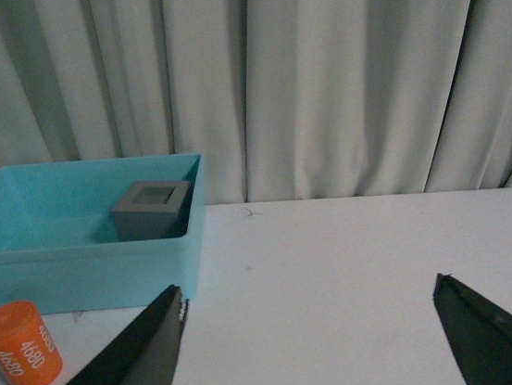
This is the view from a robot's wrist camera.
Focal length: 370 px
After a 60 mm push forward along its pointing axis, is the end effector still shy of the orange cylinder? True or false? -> True
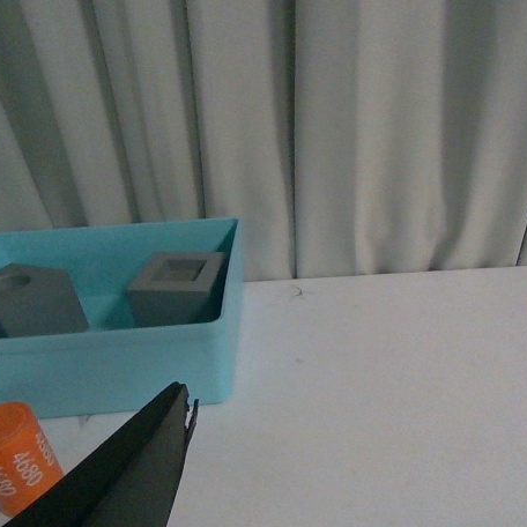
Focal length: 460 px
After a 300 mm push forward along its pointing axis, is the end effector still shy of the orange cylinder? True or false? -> False
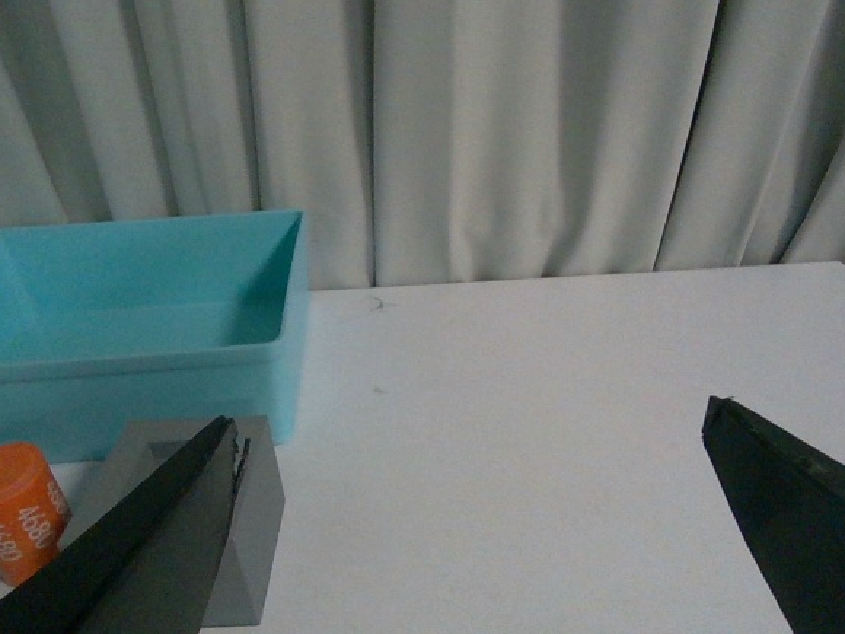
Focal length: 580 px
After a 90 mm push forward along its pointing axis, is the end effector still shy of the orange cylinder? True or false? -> True
